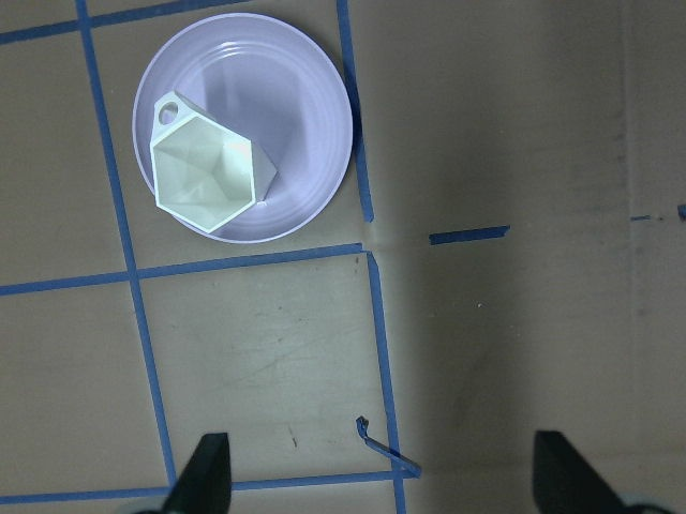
- Give me the depth of the plate near 310,129.
- Somewhere near 18 inches.
- depth from camera for the surface at 84,74
- I'd estimate 18 inches.
- How far does the cup near 205,178 lie from the point of view of this shot?
- Somewhere near 18 inches.
- By what amount is the surface at 291,417 deeper than the surface at 472,58?
- Approximately 3 inches.
- How far away from the viewer does the surface at 386,239 sit?
- 19 inches from the camera.
- Need to know the nearer one: the surface at 433,190 or the surface at 87,452.
- The surface at 433,190 is closest.
- I want to know how far the surface at 306,201 is from the camera.
- It's roughly 18 inches from the lens.
- How much distance lies between the surface at 386,239 and the plate near 310,129, point to point?
- About 5 inches apart.
